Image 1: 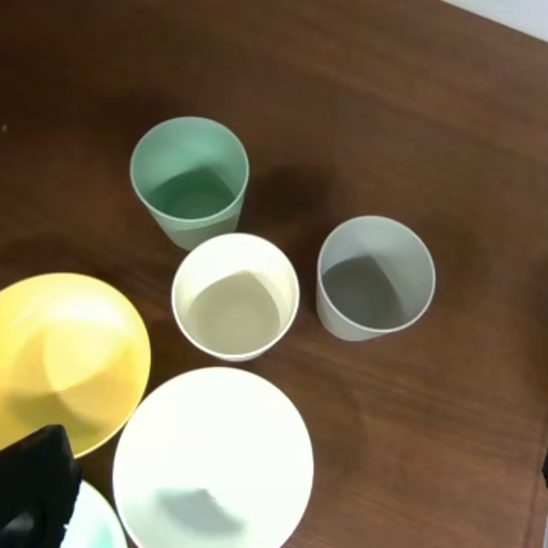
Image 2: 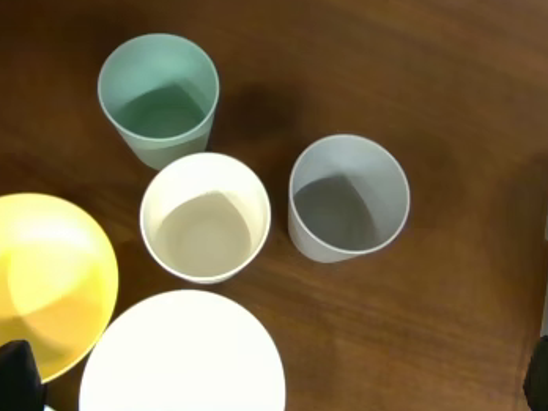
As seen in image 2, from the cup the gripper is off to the right.
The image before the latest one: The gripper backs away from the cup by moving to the left.
